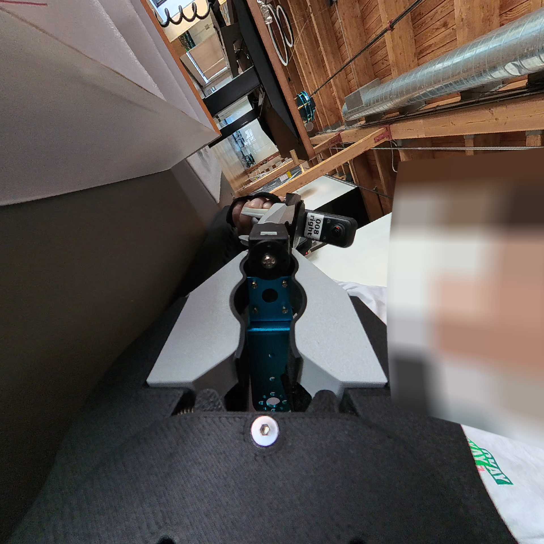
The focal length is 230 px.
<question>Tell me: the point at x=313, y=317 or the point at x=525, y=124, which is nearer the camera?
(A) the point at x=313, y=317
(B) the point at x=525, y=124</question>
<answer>(A)</answer>
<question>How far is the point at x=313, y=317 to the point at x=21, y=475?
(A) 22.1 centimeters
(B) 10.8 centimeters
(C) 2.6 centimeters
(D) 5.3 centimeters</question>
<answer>(B)</answer>
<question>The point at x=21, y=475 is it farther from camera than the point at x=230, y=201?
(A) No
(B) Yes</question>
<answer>(A)</answer>
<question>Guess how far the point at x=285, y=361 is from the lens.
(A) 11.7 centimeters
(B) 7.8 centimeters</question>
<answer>(A)</answer>
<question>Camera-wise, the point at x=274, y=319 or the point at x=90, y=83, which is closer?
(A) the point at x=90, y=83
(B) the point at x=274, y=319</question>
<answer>(A)</answer>
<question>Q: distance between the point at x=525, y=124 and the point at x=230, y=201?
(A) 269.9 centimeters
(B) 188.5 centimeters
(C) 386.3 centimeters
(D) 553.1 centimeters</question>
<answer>(A)</answer>
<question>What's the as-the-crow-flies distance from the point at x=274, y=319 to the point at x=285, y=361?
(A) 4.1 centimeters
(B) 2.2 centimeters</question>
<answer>(B)</answer>
